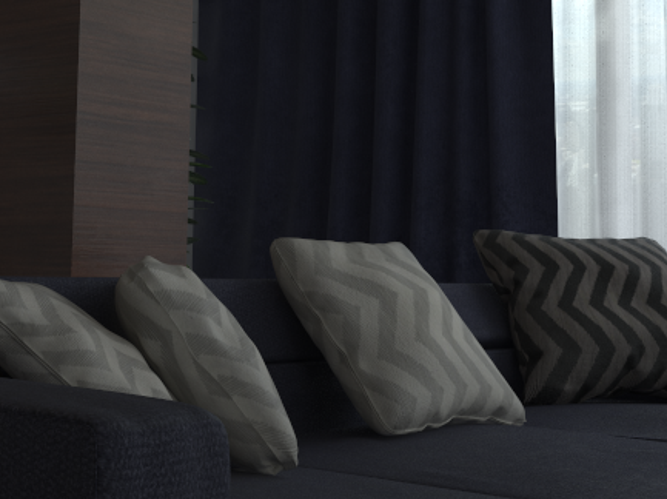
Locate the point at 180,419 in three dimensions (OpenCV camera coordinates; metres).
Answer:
(-0.14, 0.16, 1.29)

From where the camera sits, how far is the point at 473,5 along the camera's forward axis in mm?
4820

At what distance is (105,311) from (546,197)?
2.51 meters

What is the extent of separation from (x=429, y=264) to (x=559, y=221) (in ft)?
1.61

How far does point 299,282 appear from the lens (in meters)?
2.72

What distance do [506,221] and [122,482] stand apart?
11.7ft

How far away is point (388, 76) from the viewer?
16.2 feet

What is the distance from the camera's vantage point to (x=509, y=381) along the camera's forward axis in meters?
3.47

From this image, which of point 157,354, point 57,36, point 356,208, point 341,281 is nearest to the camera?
point 157,354

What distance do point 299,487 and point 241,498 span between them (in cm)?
18

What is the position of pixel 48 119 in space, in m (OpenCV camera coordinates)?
(-0.79, -0.36, 3.69)

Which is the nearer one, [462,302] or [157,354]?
[157,354]

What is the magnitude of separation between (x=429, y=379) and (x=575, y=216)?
2082 mm

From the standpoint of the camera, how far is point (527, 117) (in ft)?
15.4

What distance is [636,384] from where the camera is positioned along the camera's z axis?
11.4 ft

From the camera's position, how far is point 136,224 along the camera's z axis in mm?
3818

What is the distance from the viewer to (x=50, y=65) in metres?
3.70

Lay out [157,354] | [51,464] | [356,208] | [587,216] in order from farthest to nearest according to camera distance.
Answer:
1. [356,208]
2. [587,216]
3. [157,354]
4. [51,464]

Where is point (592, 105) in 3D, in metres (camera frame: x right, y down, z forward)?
(0.87, -0.49, 4.65)

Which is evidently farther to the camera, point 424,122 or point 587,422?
point 424,122

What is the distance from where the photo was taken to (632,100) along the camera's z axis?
456 cm

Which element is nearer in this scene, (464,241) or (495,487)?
(495,487)

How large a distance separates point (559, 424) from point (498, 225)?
1696 mm
